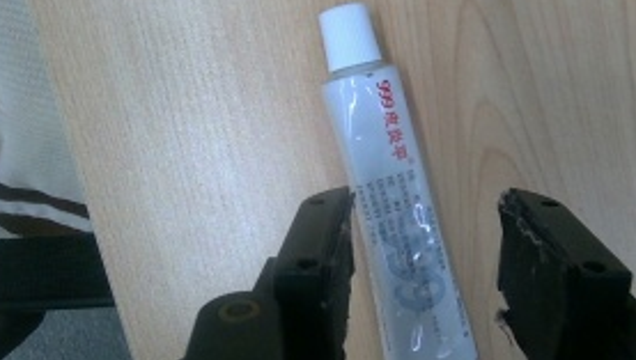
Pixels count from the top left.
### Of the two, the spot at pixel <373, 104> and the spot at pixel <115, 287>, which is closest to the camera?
The spot at pixel <373, 104>.

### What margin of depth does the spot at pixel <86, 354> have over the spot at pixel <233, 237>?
65.7 centimetres.

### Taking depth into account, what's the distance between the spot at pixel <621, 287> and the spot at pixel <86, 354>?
89.1 centimetres.

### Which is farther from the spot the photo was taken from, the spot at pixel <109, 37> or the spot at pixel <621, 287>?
The spot at pixel <109, 37>.

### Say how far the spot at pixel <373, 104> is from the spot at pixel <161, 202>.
7.4 centimetres.

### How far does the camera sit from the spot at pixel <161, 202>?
16.0 centimetres.

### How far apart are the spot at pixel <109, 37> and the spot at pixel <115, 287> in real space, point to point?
7.6 centimetres.

